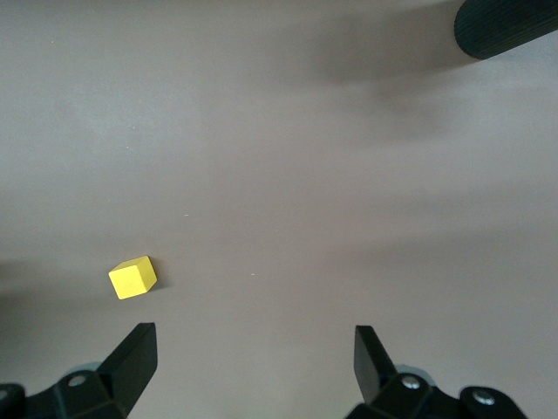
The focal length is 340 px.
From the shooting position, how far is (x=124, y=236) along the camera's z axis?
0.576 metres

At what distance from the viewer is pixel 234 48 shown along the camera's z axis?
51.6cm

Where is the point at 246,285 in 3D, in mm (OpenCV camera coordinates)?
(-61, 130, 592)

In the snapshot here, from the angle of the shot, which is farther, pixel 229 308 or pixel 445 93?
pixel 229 308

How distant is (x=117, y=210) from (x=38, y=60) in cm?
25.9

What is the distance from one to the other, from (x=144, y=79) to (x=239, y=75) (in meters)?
0.150

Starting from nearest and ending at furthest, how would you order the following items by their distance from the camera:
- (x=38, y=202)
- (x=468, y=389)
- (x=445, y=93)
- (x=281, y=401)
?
(x=468, y=389) → (x=445, y=93) → (x=38, y=202) → (x=281, y=401)

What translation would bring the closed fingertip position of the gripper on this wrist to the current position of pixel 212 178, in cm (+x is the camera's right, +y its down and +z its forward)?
(-10.2, -11.3, 39.2)

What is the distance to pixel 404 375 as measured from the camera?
108mm

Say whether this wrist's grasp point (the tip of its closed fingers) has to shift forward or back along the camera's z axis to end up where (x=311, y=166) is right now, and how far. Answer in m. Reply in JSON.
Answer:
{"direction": "forward", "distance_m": 0.387}

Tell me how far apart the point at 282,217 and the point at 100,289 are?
0.349 metres

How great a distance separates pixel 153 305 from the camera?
601 millimetres

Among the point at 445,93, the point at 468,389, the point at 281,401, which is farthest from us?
the point at 281,401

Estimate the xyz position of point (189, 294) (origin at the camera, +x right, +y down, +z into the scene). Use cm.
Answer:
(-16.2, 14.8, 59.6)

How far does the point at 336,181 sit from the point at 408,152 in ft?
0.407

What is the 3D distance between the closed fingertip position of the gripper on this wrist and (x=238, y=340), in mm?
486

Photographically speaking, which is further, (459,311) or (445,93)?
(459,311)

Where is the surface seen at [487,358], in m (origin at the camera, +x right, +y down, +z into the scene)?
(0.381, 0.272, 0.616)

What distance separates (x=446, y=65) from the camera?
1.705ft

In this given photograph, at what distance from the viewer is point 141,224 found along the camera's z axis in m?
0.571

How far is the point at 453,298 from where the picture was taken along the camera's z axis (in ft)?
1.947

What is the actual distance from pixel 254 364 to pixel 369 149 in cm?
43.5

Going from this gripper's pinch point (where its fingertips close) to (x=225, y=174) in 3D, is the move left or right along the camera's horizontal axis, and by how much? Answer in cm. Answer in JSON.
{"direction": "left", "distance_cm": 8.1}

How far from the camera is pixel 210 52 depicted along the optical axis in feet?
1.699

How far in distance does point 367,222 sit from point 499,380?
0.400 m

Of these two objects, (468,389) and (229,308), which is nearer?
(468,389)

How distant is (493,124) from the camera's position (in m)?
0.536
